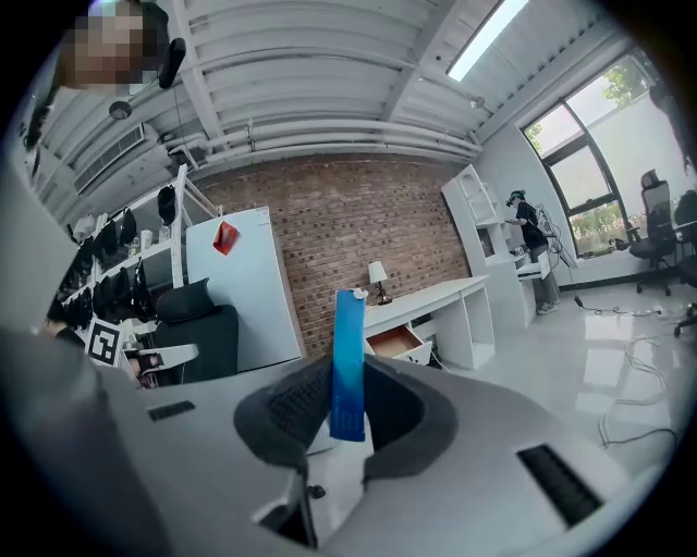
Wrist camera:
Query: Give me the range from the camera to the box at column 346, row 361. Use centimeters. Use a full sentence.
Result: The distance from the camera to the box at column 346, row 361 is 10 cm.
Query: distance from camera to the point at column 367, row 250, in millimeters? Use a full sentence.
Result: The point at column 367, row 250 appears at a camera distance of 1582 mm.
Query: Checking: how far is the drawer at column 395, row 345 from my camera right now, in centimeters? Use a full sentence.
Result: The range from the camera to the drawer at column 395, row 345 is 100 cm.
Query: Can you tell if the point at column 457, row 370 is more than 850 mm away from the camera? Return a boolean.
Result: true
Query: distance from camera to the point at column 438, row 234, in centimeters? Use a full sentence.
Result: The z-distance from the camera to the point at column 438, row 234 is 182 cm.
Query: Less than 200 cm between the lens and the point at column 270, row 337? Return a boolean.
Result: true
